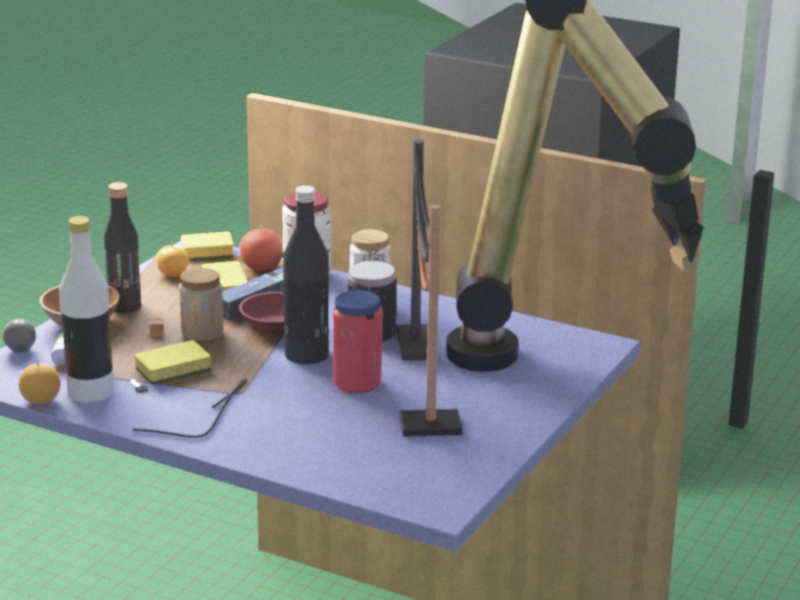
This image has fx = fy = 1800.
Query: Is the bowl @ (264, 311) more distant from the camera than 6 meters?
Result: no
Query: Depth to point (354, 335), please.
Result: 2.88 meters
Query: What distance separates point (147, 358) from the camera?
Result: 2.97 meters
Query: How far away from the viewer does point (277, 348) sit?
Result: 3.07 meters
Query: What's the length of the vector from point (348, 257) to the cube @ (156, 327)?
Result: 0.65 meters
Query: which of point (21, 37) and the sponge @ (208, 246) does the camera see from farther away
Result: point (21, 37)
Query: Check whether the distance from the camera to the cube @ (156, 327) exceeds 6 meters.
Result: no
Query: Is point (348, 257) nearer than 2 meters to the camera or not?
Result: no
